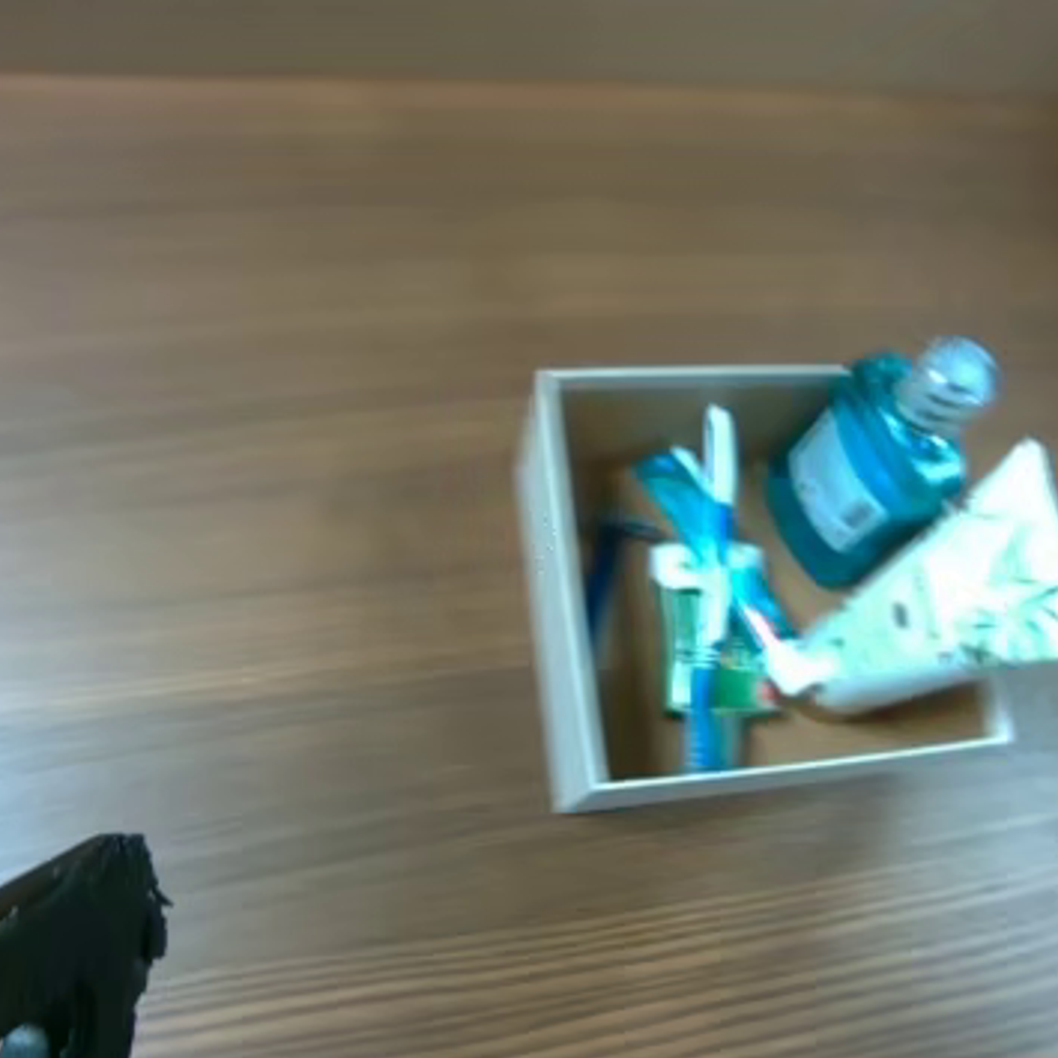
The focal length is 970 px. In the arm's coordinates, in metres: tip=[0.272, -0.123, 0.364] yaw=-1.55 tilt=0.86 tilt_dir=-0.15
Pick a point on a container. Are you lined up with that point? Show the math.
Container: at (566, 611)
Going straight down, the gripper lands at: (464, 923)
Error right in the image: about 0.029 m
Error up in the image: about 0.119 m
Image right, in the arm's axes = (cos(yaw), sin(yaw)) = (cos(-1.55), sin(-1.55)) = (0.021, -1.000)
Image up, in the arm's axes = (-sin(yaw), cos(yaw)) = (1.000, 0.021)
Move = error right * image right + error up * image up = 0.029 * (0.021, -1.000) + 0.119 * (1.000, 0.021) = (0.120, -0.027) m
Target = tip + move = (0.272, -0.123) + (0.120, -0.027) = (0.392, -0.150) m
Length of the move = sqrt(0.120^2 + (-0.027)^2) = 0.123 m
Lined up (within 0.02 m)? 0.123 >= 0.02, so no
